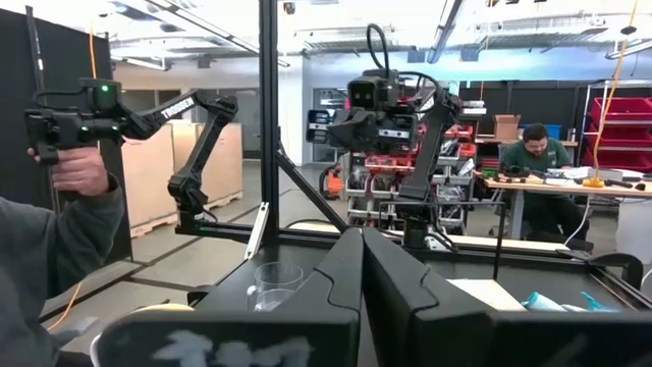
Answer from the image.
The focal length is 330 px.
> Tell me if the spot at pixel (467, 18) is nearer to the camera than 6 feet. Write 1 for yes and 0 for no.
0
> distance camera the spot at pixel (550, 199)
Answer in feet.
7.9 feet
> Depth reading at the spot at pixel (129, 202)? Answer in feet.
9.7 feet
